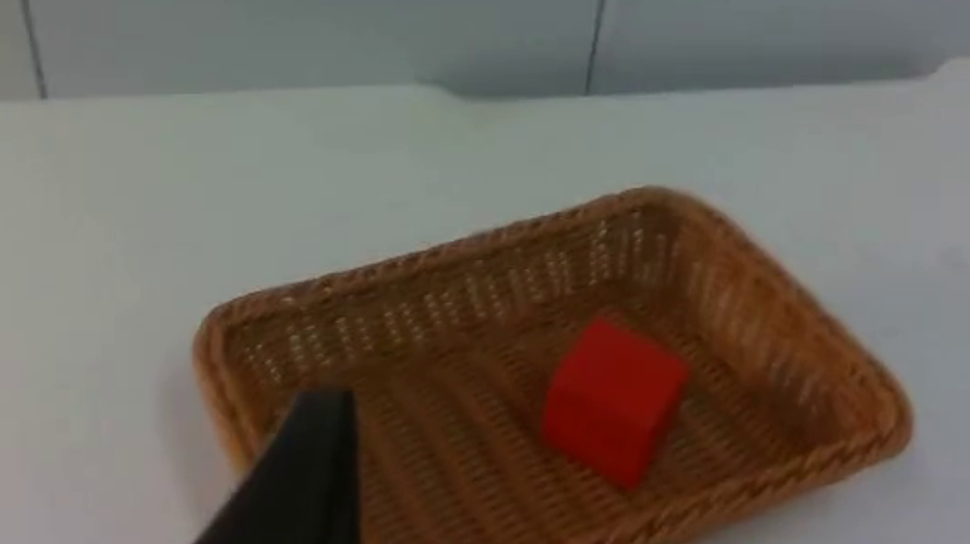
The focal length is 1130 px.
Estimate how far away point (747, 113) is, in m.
0.845
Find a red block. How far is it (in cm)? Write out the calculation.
Position in the image: (615, 390)
Opposite edges: (580, 460), (643, 338)
Apparent span = sqrt((643 - 580)**2 + (460 - 338)**2) = 137 px
Physical span ~ 6.6 cm
Distance = focal length * physical span / apparent span = 1130 * 6.6 / 137 = 54.4 cm
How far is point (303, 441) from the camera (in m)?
0.134
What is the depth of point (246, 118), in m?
0.810
